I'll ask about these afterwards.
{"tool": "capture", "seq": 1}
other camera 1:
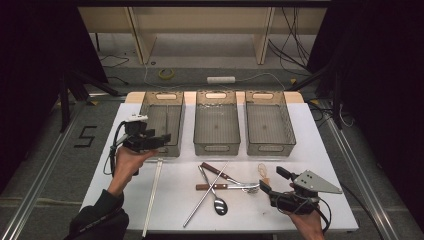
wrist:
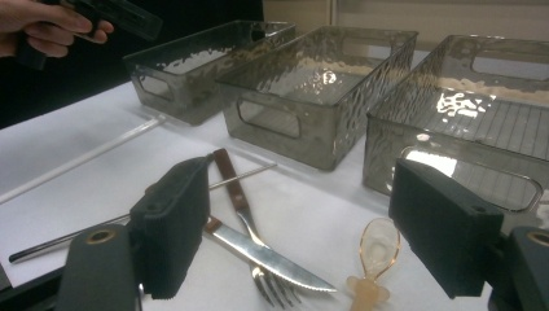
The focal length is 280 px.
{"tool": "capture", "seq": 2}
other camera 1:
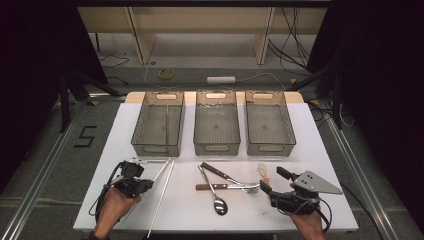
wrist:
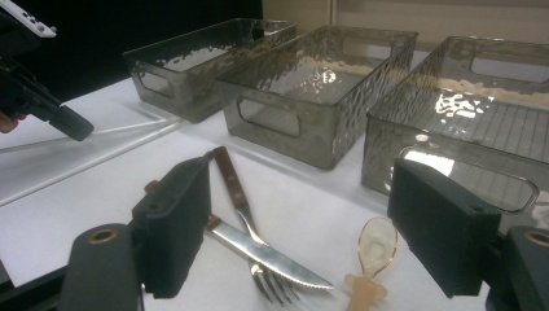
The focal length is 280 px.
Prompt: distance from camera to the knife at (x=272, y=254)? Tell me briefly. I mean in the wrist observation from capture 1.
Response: That's 21.4 cm.

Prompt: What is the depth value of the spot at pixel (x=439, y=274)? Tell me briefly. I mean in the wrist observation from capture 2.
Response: Roughly 7.7 cm from the viewpoint.

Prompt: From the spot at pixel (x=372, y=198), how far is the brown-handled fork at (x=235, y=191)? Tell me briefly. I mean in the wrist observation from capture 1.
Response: Just about 12.8 cm.

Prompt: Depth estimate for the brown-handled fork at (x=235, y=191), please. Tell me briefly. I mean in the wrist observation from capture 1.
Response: It's 26.8 cm away.

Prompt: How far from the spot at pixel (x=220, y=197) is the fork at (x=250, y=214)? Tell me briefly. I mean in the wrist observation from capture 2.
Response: I get 4.3 cm.

